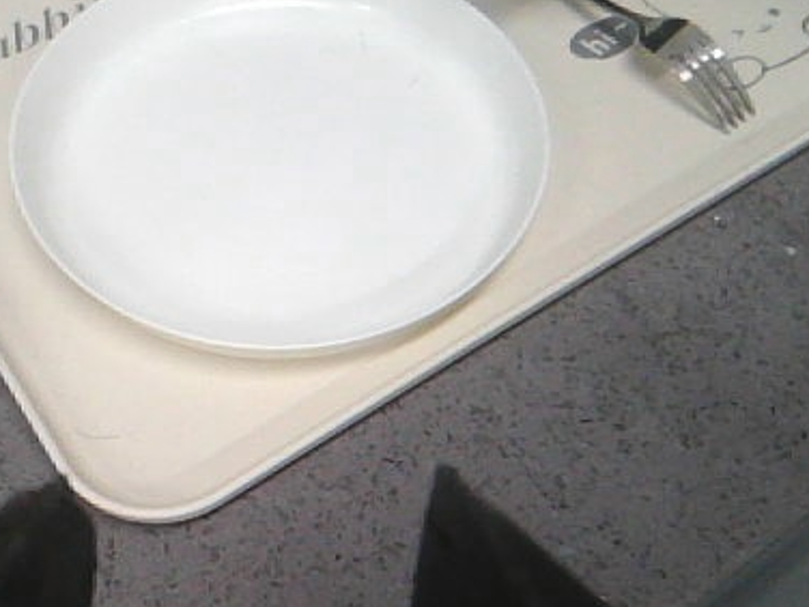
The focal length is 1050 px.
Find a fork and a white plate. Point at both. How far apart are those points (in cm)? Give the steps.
Fork: at (676, 39), depth ≈ 38.9 cm
White plate: at (280, 147), depth ≈ 37.7 cm
Difference across the image ≈ 15.1 cm
Depth difference = 38.9 - 37.7 = 1.2 cm
Total distance = √(difference across the image² + depth difference²) = √(15.1² + 1.2²) = 15.1 cm
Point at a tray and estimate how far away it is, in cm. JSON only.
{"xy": [160, 427], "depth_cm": 31.9}
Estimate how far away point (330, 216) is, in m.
0.36
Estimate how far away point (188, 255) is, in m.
0.35
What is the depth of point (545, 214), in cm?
35.7
